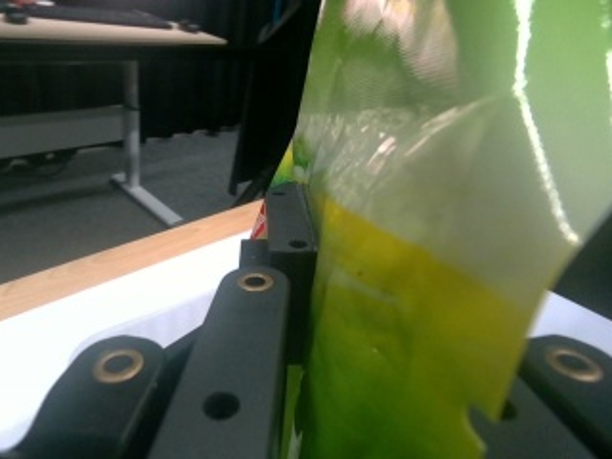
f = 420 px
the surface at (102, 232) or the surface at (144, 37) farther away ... The surface at (102, 232)
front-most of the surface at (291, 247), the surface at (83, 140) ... The surface at (291, 247)
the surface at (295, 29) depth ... 141cm
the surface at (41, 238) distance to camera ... 144cm
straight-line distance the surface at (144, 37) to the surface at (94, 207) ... 84cm
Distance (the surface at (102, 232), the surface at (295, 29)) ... 103cm
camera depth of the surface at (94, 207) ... 168cm
